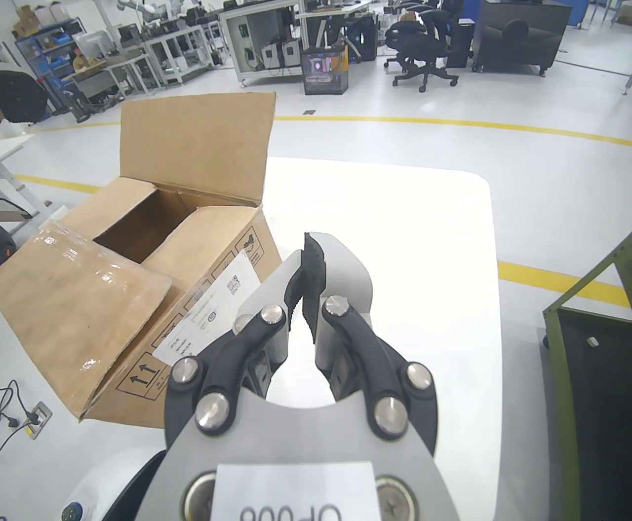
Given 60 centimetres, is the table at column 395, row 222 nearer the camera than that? yes
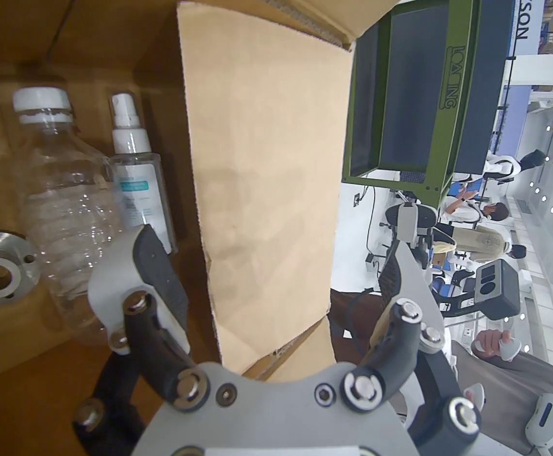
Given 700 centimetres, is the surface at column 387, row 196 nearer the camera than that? yes
